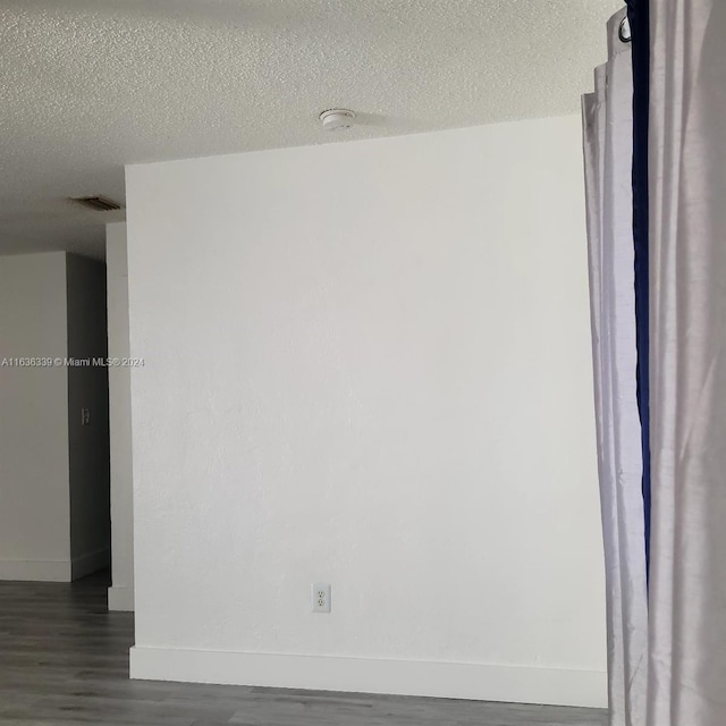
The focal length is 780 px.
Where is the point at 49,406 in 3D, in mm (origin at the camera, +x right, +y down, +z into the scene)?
(-2302, 321, 5703)

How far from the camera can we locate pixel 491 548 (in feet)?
10.6

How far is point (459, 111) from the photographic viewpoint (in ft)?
10.1

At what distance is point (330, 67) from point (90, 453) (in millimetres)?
4293

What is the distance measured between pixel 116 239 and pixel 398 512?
2.71m

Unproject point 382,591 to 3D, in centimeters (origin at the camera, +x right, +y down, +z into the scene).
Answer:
(8, 98, 332)

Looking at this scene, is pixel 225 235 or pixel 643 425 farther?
pixel 225 235

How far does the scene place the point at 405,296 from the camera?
3.33 meters

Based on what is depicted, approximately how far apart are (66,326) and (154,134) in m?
2.91

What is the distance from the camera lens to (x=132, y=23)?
2221mm

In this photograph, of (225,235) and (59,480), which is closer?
(225,235)

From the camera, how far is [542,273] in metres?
3.20

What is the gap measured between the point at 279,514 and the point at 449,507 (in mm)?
756

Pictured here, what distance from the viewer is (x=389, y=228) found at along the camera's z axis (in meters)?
3.36

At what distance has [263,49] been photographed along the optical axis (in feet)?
7.95

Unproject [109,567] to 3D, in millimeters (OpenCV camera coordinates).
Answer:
(-1972, 1593, 6043)

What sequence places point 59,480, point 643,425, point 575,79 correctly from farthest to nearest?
point 59,480, point 575,79, point 643,425

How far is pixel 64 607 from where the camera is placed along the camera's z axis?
483 centimetres

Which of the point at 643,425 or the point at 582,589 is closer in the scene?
the point at 643,425

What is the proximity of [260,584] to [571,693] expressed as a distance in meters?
1.37

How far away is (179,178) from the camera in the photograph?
11.8ft

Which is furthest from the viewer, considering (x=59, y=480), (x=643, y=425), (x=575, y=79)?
(x=59, y=480)

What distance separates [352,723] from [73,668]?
1510 mm
